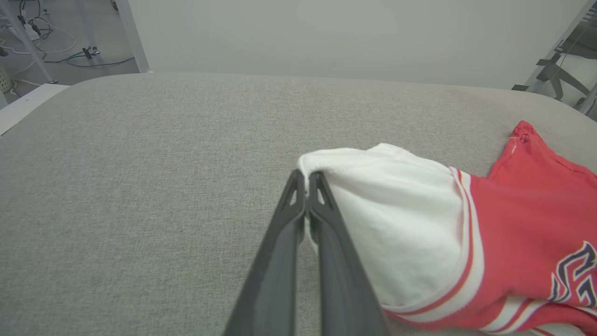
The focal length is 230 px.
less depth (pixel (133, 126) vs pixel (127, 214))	pixel (127, 214)
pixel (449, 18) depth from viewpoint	569 millimeters
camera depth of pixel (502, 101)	434 millimeters
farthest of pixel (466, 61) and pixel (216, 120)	pixel (466, 61)
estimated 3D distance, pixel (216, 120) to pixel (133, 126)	95 millimeters
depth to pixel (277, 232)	70 millimeters
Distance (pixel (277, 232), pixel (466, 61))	836 millimeters
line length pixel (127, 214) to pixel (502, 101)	620 millimeters
